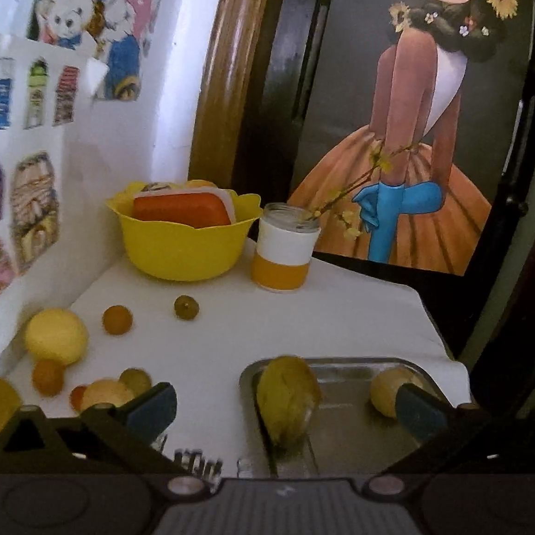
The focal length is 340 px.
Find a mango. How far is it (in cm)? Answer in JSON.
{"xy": [288, 405], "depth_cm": 25.4}
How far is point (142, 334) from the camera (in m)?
0.35
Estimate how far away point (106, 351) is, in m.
0.31
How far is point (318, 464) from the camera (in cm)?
25.1
